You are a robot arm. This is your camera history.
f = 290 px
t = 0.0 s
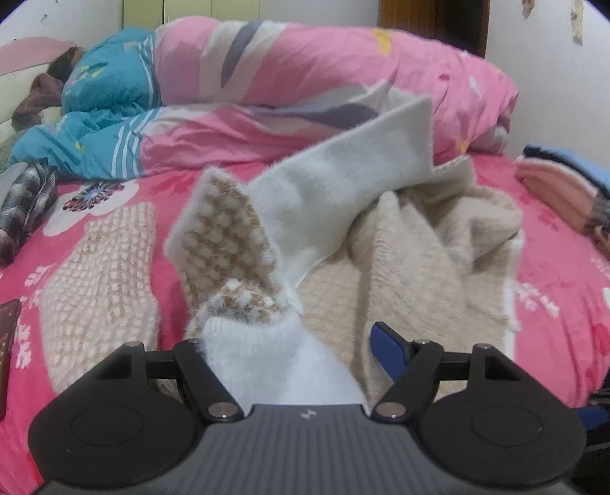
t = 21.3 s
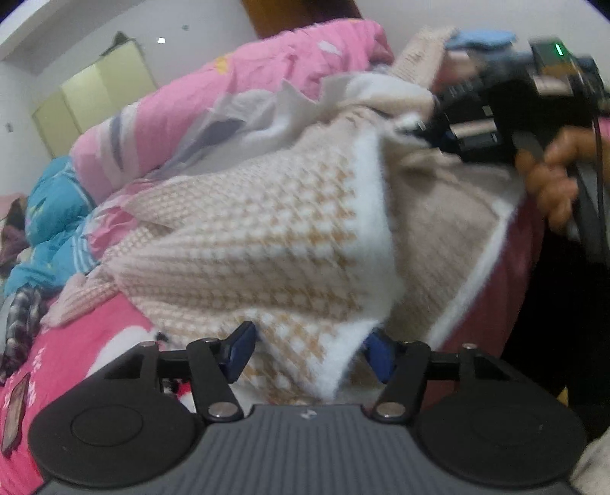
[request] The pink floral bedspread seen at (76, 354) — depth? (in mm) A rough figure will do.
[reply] 259
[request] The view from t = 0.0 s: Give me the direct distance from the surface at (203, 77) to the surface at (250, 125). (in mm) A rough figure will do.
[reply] 158
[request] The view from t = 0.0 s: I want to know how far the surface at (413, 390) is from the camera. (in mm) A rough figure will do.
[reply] 68
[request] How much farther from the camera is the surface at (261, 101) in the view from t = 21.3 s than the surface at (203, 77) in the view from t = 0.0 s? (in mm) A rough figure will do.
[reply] 96
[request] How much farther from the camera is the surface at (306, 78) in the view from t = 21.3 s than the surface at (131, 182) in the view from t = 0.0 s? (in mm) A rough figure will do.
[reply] 140
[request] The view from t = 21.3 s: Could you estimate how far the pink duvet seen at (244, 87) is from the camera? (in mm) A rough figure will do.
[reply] 559
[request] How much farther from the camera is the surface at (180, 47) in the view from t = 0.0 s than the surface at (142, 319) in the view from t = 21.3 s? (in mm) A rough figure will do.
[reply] 173
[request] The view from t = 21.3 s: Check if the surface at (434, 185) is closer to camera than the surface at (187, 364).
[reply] No.
